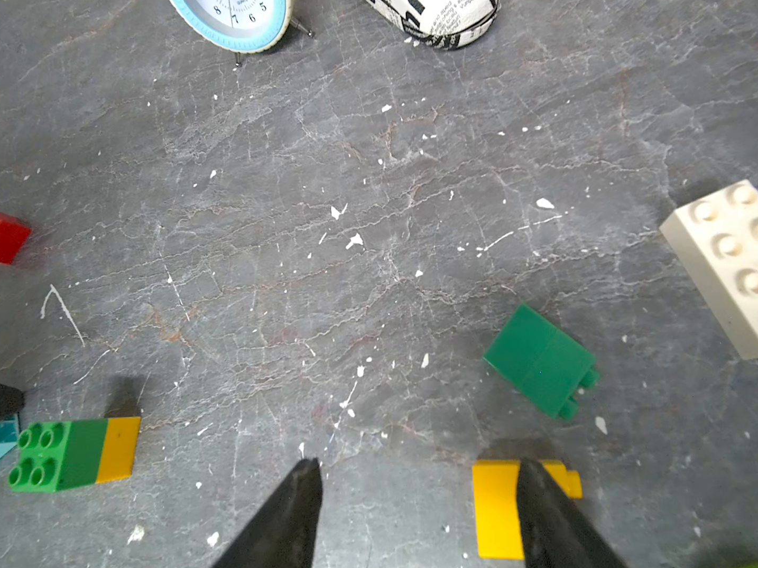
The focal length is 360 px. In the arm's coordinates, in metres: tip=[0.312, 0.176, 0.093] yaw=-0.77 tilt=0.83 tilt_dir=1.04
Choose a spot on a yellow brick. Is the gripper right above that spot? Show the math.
Yellow brick: at (496, 510)
Where the gripper would land: (466, 445)
Error right in the image ~ 0.013 m
Error up in the image ~ -0.021 m
Image right, in the arm's axes = (cos(yaw), sin(yaw)) = (cos(-0.77), sin(-0.77)) = (0.718, -0.696)
Image up, in the arm's axes = (-sin(yaw), cos(yaw)) = (0.696, 0.718)
Move = error right * image right + error up * image up = 0.013 * (0.718, -0.696) + (-0.021) * (0.696, 0.718) = (-0.005, -0.024) m
New position = tip + move = (0.312, 0.176) + (-0.005, -0.024) = (0.307, 0.152) m
Length of the move = sqrt((-0.005)**2 + (-0.024)**2) = 0.025 m
Lined up (within 0.02 m)? 0.025 >= 0.02, so no
